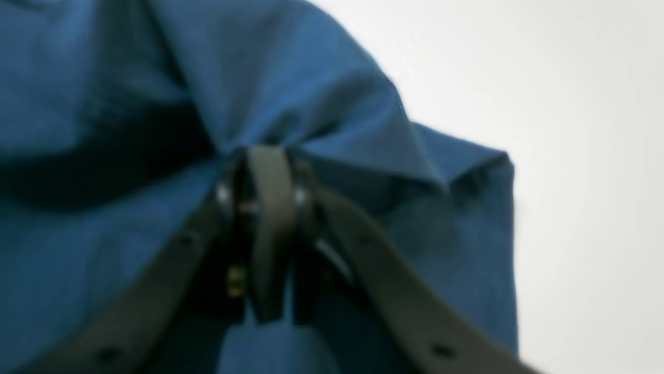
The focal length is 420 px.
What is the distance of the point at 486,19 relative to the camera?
0.194 metres

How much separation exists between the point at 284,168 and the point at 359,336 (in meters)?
0.043

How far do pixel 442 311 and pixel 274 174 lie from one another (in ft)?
0.159

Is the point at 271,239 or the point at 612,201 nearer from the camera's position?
the point at 271,239

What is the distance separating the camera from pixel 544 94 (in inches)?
7.46

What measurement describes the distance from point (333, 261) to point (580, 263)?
130 mm

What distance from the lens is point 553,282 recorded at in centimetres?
16.8

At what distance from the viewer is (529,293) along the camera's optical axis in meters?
0.165

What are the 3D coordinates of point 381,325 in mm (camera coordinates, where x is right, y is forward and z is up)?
(7, 65, -22)

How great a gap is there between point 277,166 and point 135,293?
45mm

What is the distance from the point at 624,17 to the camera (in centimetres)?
20.4

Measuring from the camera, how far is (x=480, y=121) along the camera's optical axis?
182 mm

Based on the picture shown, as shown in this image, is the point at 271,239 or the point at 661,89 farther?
the point at 661,89

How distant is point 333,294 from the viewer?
0.281 feet

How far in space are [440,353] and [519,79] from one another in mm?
160

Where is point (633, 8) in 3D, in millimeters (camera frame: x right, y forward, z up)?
(132, 206, 78)

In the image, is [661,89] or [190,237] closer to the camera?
[190,237]

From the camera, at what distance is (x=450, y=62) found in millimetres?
187

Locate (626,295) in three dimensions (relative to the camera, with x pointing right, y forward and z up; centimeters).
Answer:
(11.0, 17.0, -4.1)

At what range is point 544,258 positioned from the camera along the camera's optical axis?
17.0 cm

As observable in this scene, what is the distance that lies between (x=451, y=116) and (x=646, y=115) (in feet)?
0.272
